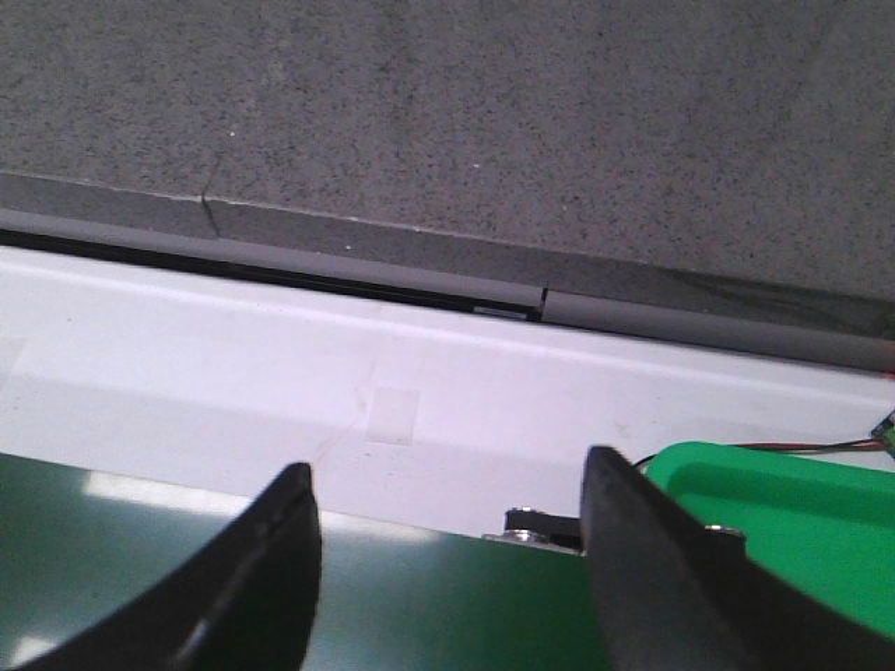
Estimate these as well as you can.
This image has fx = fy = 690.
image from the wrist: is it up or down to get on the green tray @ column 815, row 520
down

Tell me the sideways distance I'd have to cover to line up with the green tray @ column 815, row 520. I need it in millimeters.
right 218

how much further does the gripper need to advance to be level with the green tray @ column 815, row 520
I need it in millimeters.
251

